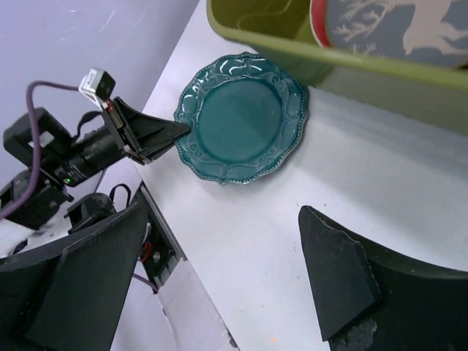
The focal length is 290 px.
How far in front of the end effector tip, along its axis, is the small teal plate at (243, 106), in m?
around 0.285 m
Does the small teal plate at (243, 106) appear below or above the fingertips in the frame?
above
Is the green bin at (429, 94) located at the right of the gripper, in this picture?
yes
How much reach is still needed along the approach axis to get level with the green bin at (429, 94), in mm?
around 75 mm
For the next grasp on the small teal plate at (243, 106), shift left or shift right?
right
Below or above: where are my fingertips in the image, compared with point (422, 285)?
above
